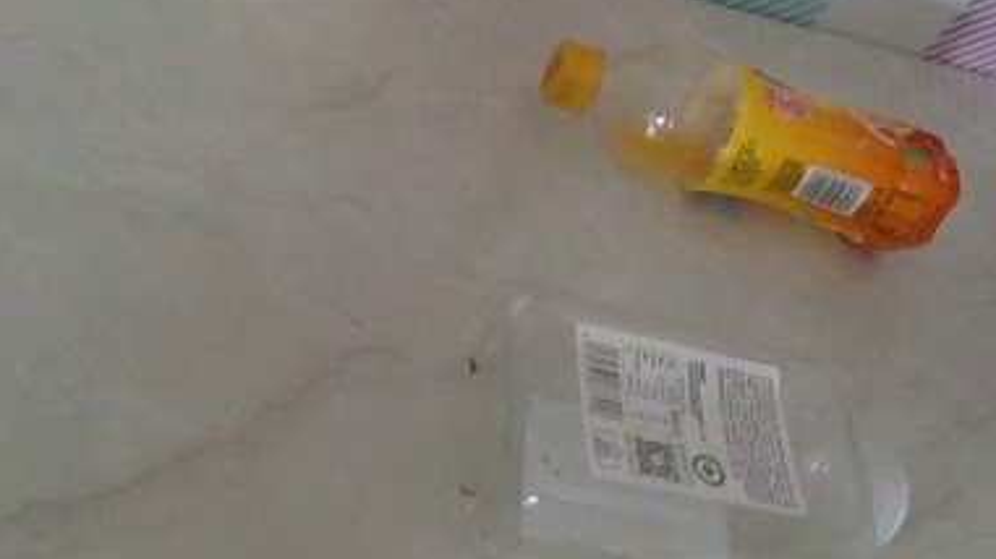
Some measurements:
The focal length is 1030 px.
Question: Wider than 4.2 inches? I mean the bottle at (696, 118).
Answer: No.

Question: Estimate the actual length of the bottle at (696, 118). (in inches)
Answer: Around 8.1 inches.

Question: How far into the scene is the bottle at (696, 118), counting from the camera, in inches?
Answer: Around 18.1 inches.

